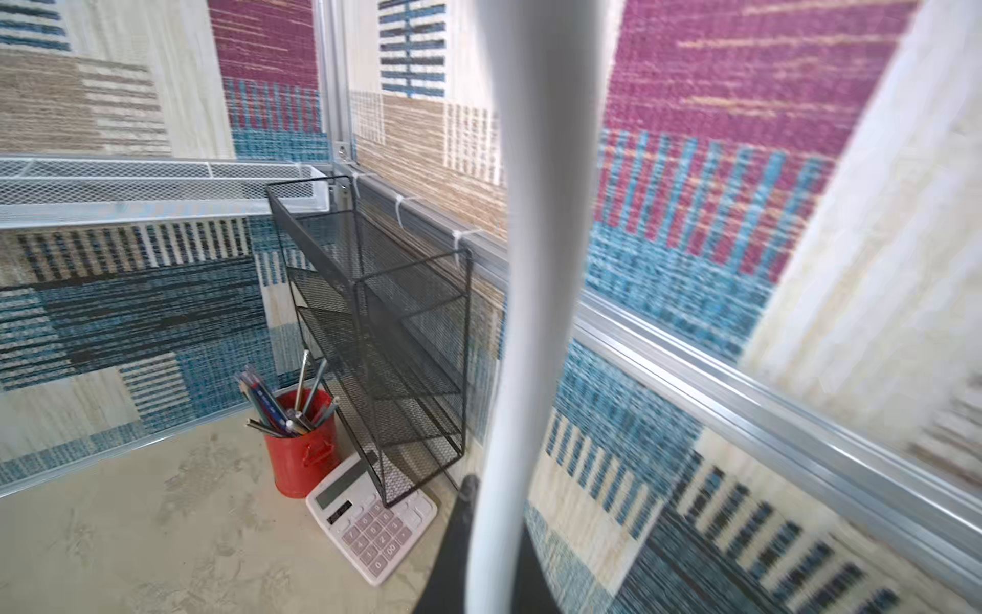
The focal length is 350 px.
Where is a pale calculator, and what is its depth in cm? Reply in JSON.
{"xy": [376, 533], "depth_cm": 46.0}
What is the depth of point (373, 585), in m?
0.42
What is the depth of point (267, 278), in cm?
63.6
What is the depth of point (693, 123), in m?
0.20
